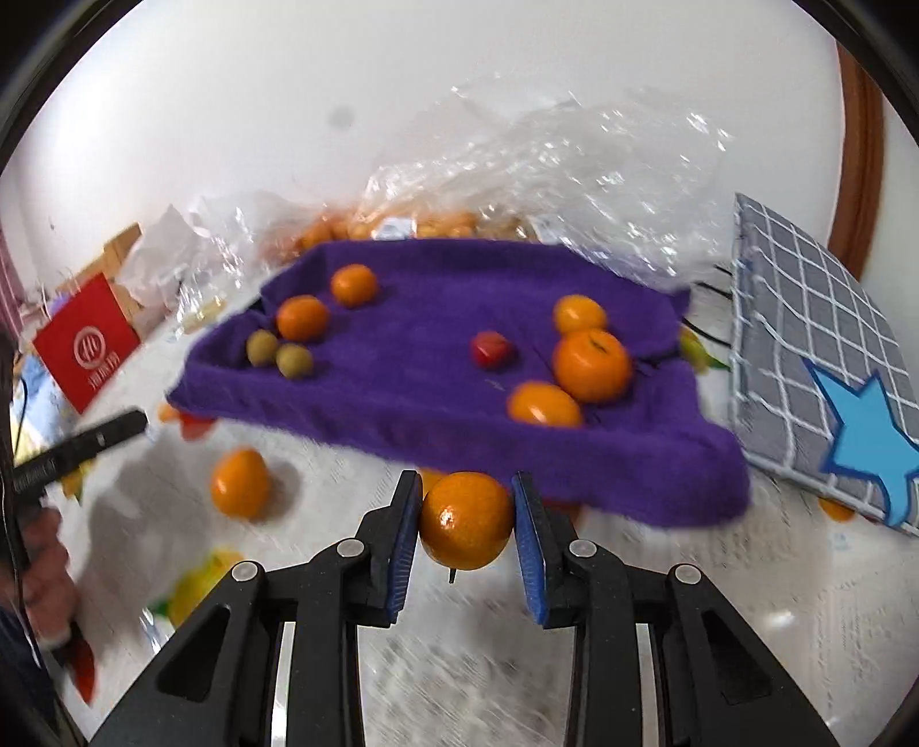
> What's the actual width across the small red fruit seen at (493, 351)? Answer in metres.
0.026 m
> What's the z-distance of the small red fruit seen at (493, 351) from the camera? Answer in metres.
0.211 m
